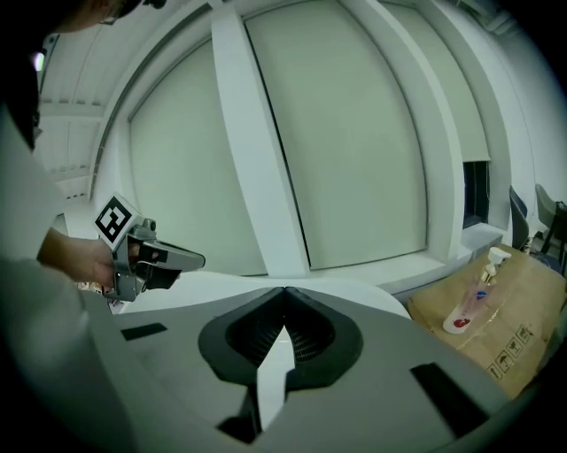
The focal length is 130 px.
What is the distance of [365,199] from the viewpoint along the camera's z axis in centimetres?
67.7

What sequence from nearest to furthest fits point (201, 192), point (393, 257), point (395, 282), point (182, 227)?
1. point (395, 282)
2. point (393, 257)
3. point (201, 192)
4. point (182, 227)

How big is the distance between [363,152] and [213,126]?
966 millimetres

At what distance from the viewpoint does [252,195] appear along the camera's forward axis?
25.03 inches

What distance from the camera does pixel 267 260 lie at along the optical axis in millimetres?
727

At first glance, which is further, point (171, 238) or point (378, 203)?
point (171, 238)

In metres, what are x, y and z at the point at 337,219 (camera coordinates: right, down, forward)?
(0.311, -0.023, 0.747)

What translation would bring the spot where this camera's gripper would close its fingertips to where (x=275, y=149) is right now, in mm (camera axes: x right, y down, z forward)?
(-33, -397, 469)

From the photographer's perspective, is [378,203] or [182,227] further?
[182,227]

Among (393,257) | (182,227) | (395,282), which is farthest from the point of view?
(182,227)

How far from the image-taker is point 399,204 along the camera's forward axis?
2.078ft

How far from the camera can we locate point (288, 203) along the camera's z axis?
0.627 m

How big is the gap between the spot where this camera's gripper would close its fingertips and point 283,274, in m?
0.671

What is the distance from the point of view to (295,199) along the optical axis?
0.771 m

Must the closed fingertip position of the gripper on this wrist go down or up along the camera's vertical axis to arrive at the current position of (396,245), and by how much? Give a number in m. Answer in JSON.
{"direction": "down", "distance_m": 0.086}

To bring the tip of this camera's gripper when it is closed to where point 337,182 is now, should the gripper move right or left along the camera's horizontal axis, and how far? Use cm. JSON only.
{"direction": "right", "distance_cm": 30.5}

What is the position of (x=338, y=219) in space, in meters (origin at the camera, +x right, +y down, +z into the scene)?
(0.321, -0.022, 0.744)

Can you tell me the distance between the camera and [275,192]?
1.999 ft

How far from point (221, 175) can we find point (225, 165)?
0.257ft

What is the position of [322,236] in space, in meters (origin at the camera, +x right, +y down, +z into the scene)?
(0.234, 0.079, 0.796)

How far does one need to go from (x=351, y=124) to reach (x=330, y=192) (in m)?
0.402

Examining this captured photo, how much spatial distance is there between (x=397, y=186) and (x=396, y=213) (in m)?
0.160

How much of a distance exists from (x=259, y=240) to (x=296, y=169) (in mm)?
444

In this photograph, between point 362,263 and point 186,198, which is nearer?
point 362,263

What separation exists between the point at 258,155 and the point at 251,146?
0.059 m

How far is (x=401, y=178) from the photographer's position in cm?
59.0

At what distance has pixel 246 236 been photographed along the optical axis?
911 mm
